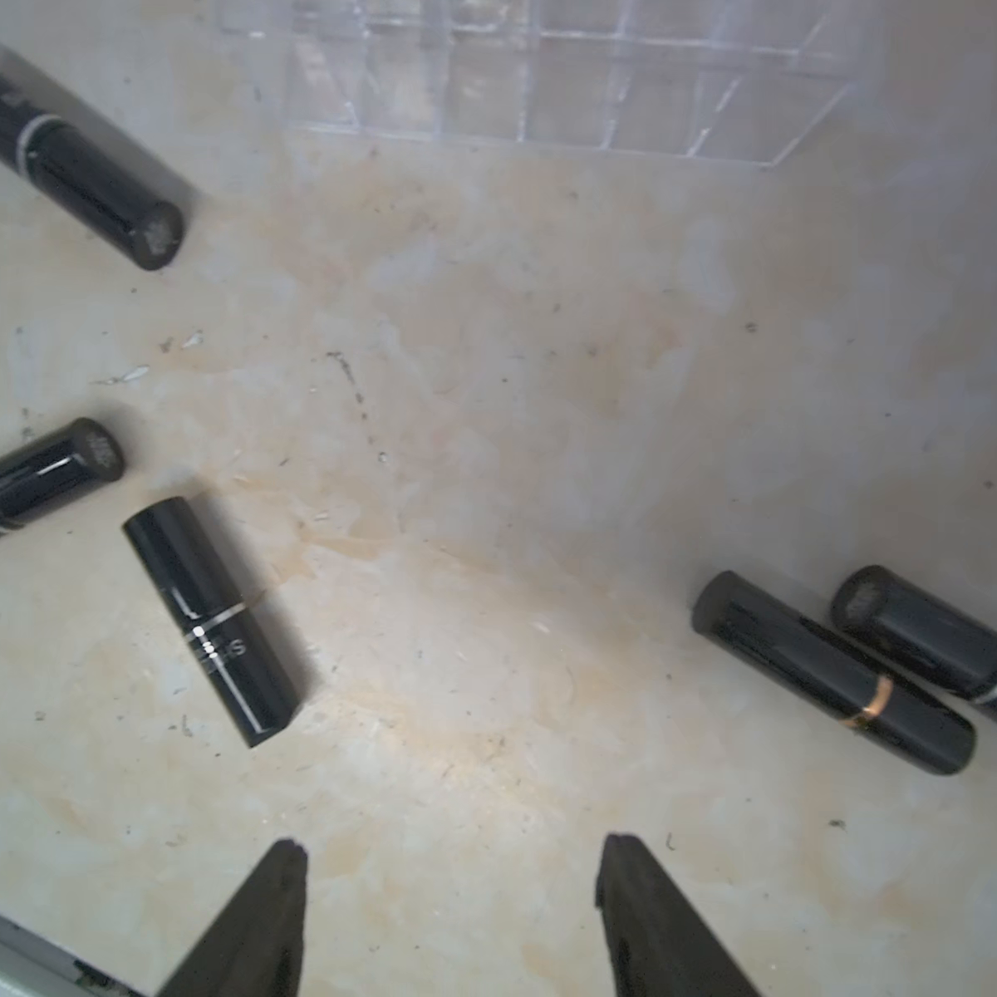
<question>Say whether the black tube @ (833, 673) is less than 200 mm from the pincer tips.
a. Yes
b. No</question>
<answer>a</answer>
